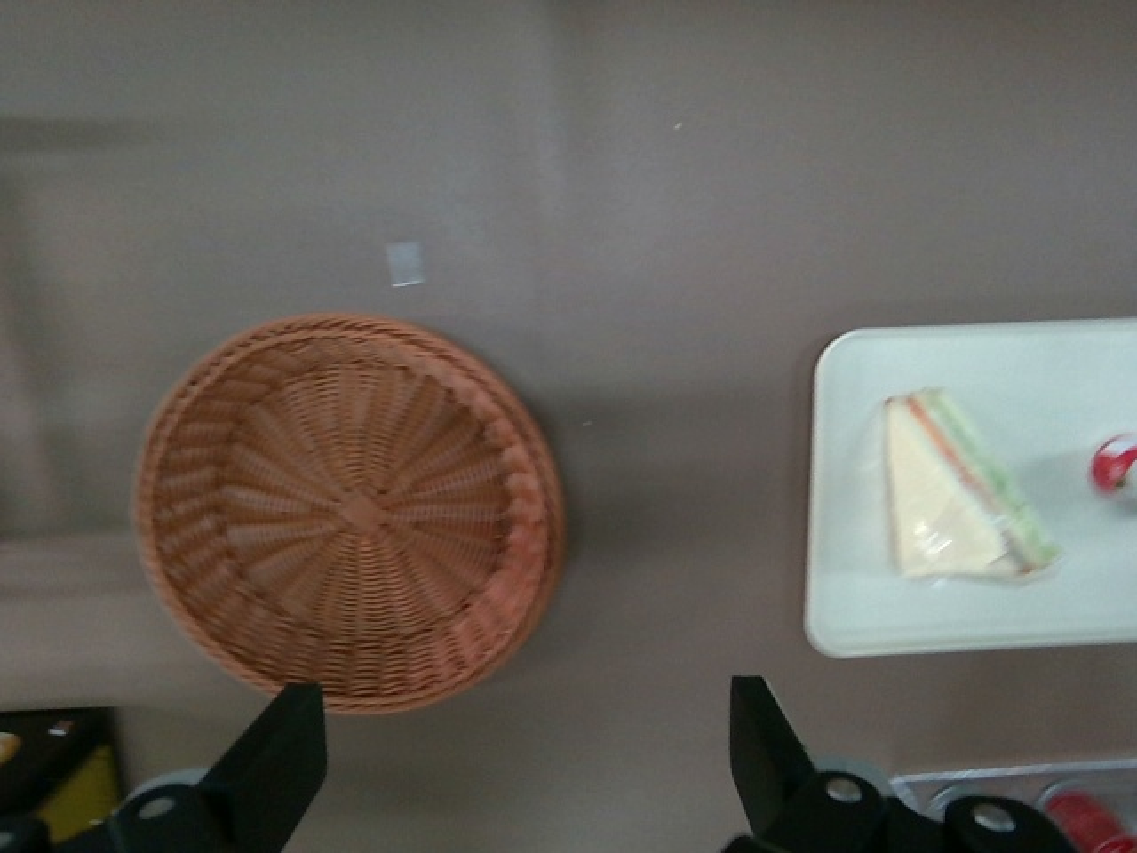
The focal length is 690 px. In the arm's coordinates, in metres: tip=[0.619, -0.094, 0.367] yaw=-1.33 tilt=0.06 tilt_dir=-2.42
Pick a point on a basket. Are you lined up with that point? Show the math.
Basket: at (349, 507)
Going straight down, the gripper lands at: (540, 399)
Gap right in the picture ~ -0.147 m
Gap up in the picture ~ -0.080 m
Picture right, in the arm's axes = (cos(yaw), sin(yaw)) = (cos(-1.33), sin(-1.33)) = (0.238, -0.971)
Picture up, in the arm's axes = (-sin(yaw), cos(yaw)) = (0.971, 0.238)
Move = gap right * picture right + gap up * picture up = -0.147 * (0.238, -0.971) + (-0.080) * (0.971, 0.238) = (-0.113, 0.124) m
Goal = tip + move = (0.619, -0.094) + (-0.113, 0.124) = (0.506, 0.030) m
Distance to move = sqrt((-0.113)**2 + 0.124**2) = 0.168 m
Lined up (within 0.02 m)? 0.168 >= 0.02, so no
